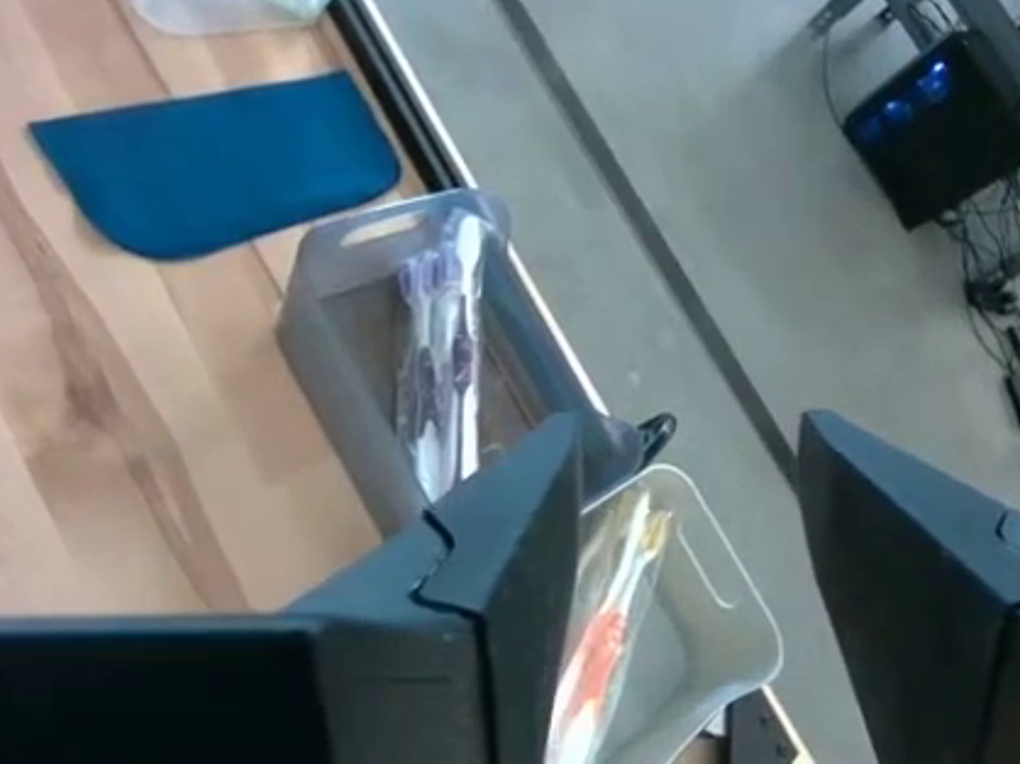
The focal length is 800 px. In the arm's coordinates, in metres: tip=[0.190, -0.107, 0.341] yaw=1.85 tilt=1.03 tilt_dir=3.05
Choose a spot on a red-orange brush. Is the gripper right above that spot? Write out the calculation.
Red-orange brush: at (603, 616)
Spot straight below the gripper: (253, 707)
Gap right in the picture ~ 0.157 m
Gap up in the picture ~ 0.051 m
Picture right, in the arm's axes = (cos(yaw), sin(yaw)) = (cos(1.85), sin(1.85)) = (-0.276, 0.961)
Picture up, in the arm's axes = (-sin(yaw), cos(yaw)) = (-0.961, -0.276)
Move = gap right * picture right + gap up * picture up = 0.157 * (-0.276, 0.961) + 0.051 * (-0.961, -0.276) = (-0.092, 0.137) m
Target = tip + move = (0.190, -0.107) + (-0.092, 0.137) = (0.098, 0.030) m
Distance to move = sqrt((-0.092)**2 + 0.137**2) = 0.165 m
Lined up (within 0.02 m)? 0.165 >= 0.02, so no
